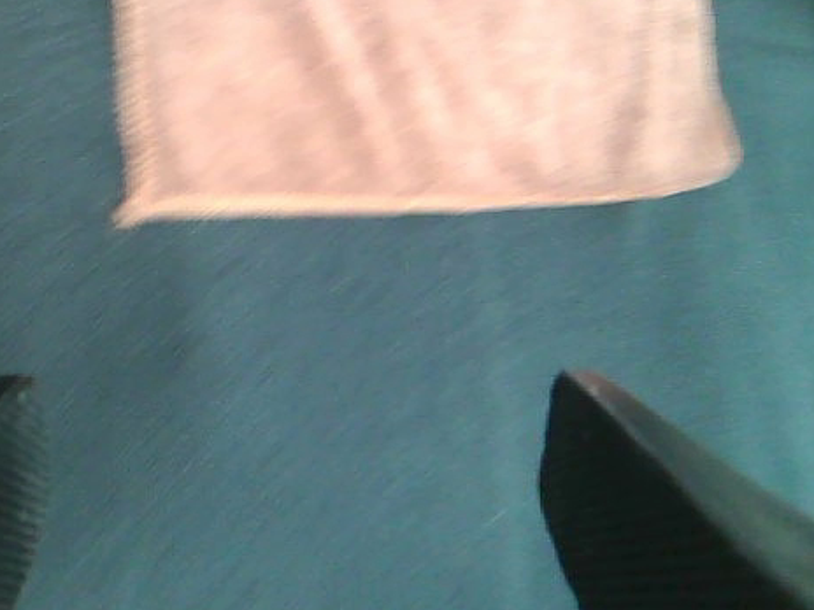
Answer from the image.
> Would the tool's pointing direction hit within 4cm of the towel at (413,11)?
No.
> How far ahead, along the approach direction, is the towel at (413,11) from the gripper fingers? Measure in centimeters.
23.0cm.
